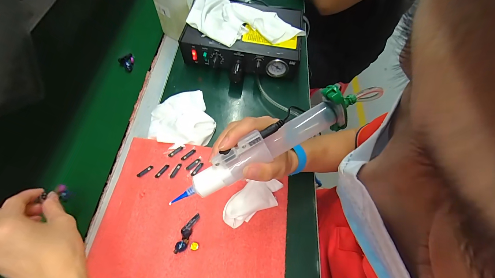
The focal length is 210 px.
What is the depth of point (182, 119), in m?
0.370
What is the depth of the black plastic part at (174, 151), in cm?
35.5
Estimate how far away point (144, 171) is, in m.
0.336
